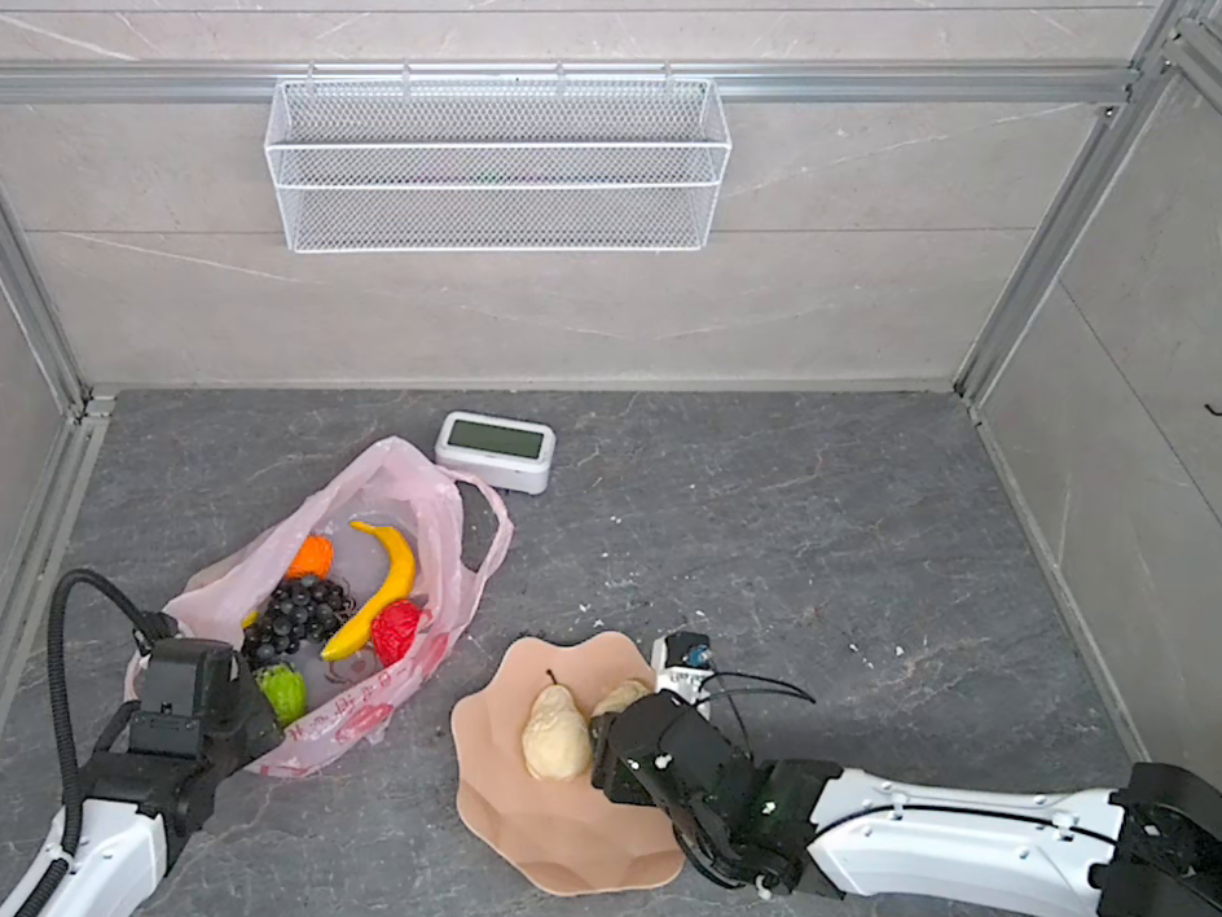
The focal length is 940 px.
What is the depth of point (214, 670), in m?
0.69
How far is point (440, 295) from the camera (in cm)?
116.0
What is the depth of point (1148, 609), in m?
0.98
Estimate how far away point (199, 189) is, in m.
1.04
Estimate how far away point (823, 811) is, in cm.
60.4
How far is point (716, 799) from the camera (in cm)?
65.5
